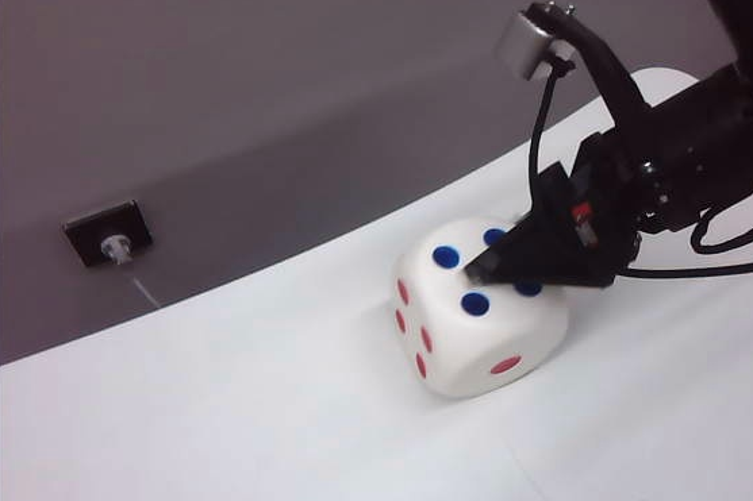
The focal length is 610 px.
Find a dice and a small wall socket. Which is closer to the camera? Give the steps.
Dice: pixel (473, 324), depth ≈ 33.7 cm
Small wall socket: pixel (104, 232), depth ≈ 77.5 cm
Depths: 33.7 < 77.5
Closer to the camera: dice
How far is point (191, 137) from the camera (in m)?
0.738
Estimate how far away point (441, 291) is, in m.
0.341
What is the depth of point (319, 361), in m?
0.394
